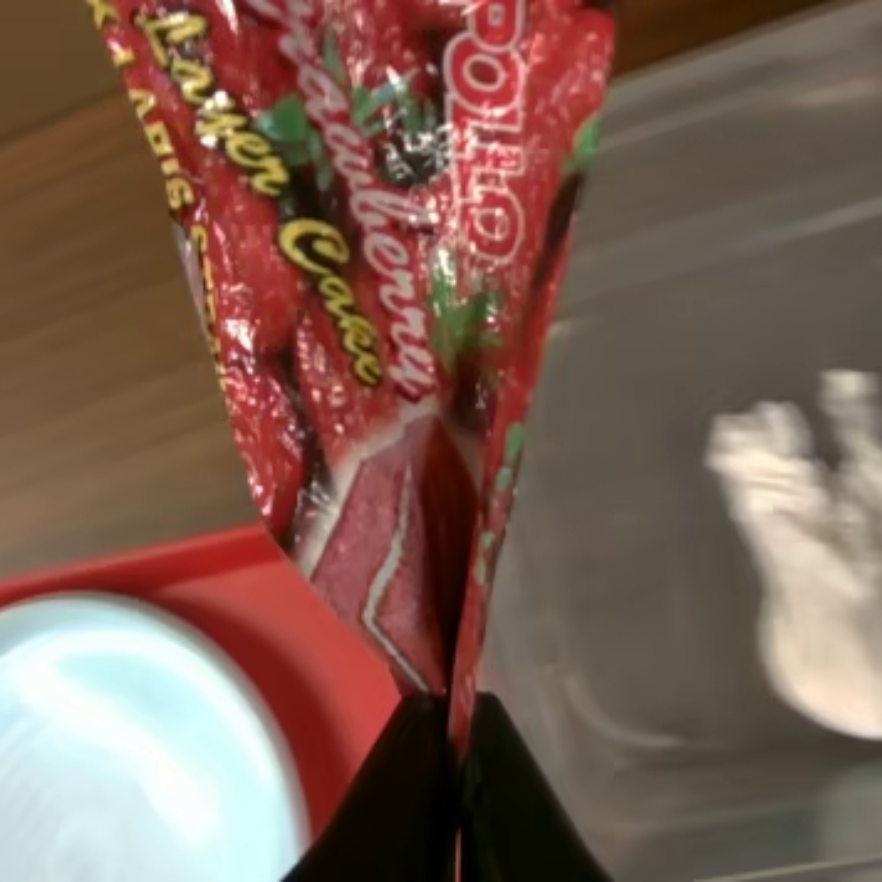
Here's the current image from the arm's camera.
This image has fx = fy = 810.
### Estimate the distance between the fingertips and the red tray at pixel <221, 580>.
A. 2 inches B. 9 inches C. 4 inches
B. 9 inches

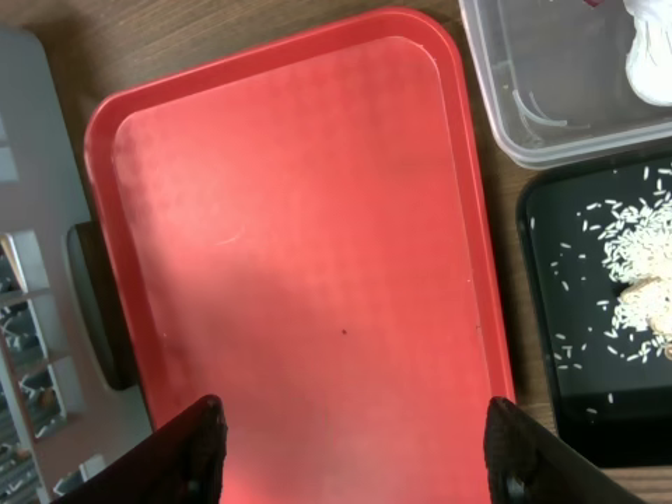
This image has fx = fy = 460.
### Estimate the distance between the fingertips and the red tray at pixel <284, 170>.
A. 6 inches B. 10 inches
B. 10 inches

